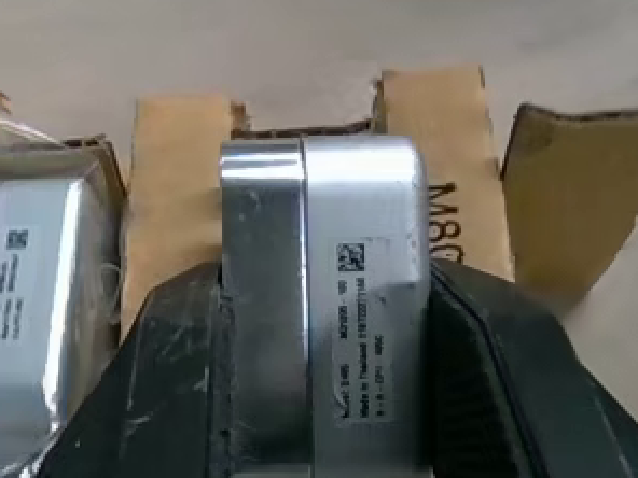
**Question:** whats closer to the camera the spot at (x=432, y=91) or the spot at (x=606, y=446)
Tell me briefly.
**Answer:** The spot at (x=606, y=446).

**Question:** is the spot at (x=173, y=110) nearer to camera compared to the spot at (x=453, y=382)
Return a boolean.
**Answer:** False

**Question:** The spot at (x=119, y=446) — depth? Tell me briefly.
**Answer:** Somewhere near 6.6 cm.

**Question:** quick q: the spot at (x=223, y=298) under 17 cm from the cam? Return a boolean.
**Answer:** True

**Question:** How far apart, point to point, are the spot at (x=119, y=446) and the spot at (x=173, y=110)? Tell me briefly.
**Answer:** About 9.7 cm apart.

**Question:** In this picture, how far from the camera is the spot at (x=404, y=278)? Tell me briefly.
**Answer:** It's roughly 9.2 cm from the lens.

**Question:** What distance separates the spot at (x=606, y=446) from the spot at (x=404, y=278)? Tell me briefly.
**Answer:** Around 3.0 cm, point to point.

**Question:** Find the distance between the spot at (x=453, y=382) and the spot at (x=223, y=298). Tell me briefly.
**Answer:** About 2.4 cm, straight-line.

